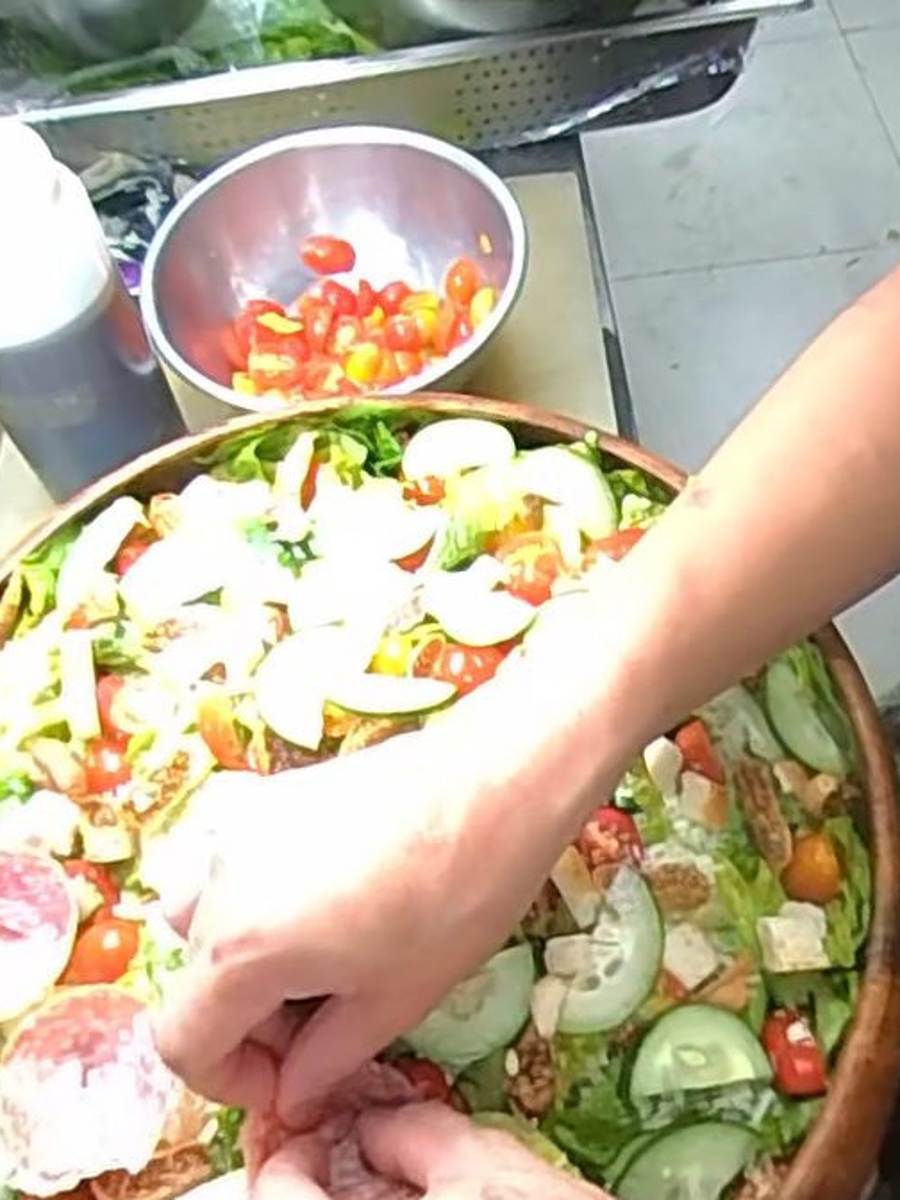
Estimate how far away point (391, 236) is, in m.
0.557
